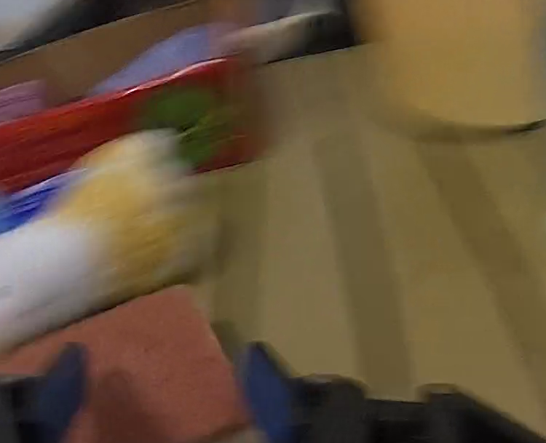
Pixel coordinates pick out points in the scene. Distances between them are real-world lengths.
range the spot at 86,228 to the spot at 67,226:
0.9 cm.
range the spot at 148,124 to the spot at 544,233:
21.9 cm.
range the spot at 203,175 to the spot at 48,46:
28.1 cm.
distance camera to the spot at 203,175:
33.2 cm.
